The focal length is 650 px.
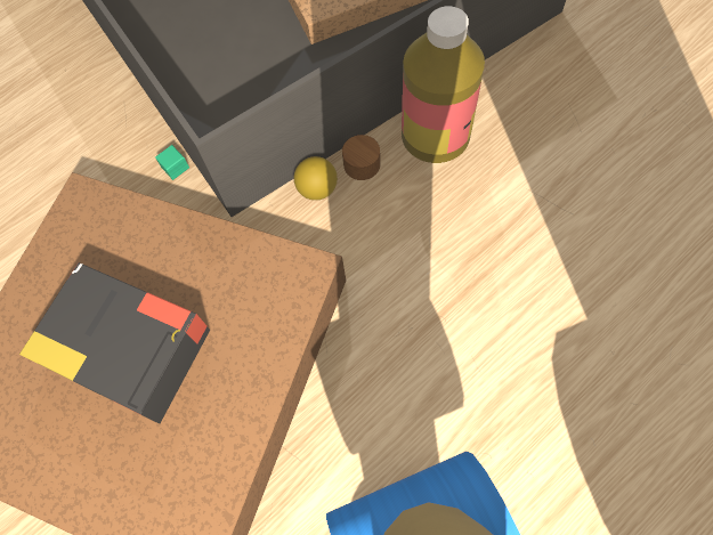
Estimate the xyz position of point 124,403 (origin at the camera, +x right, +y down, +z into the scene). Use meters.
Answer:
(-0.158, 0.092, 0.436)

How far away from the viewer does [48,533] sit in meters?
0.498

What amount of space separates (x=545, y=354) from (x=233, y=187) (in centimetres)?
29.6

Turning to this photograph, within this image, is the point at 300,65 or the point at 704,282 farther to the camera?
the point at 300,65

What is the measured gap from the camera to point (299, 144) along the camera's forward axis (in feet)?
1.866

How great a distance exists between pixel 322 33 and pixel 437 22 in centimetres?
20.8

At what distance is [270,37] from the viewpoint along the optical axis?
0.674 metres

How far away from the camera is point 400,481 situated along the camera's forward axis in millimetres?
315

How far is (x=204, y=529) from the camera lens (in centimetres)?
44.3

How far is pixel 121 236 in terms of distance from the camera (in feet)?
1.746

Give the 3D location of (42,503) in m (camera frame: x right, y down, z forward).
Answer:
(-0.222, 0.167, 0.454)

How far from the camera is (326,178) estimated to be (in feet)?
1.866

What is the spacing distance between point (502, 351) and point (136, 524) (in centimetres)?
30.5

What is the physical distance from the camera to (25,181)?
0.623 metres

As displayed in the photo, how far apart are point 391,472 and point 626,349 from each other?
0.694 ft

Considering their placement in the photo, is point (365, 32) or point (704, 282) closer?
point (704, 282)

